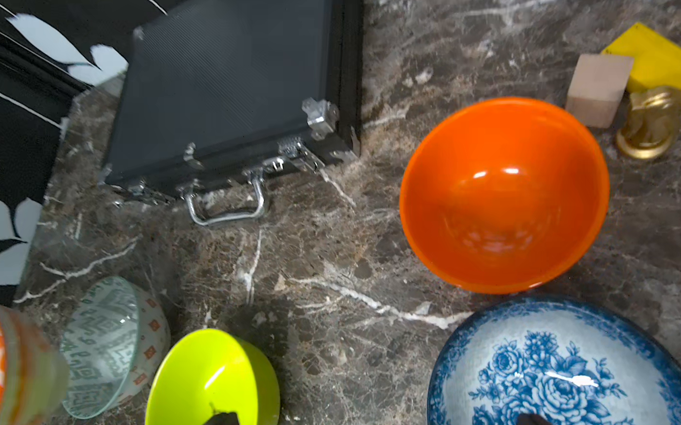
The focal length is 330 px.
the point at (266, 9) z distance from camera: 34 cm.
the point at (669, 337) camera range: 16 cm.
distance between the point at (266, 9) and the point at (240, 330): 29 cm.
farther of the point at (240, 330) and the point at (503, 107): The point at (240, 330).
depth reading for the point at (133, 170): 37 cm.
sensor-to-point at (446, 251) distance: 20 cm.
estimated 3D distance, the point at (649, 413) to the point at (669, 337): 5 cm.
